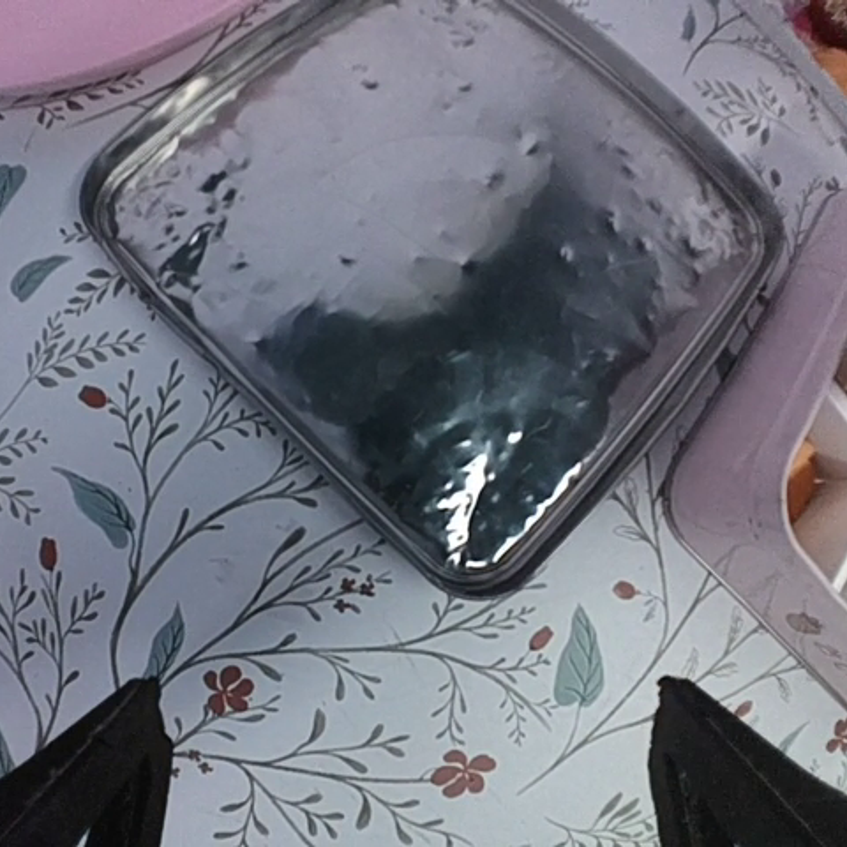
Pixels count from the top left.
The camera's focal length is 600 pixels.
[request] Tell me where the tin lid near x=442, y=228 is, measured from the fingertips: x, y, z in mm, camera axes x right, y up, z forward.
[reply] [10, 110, 87]
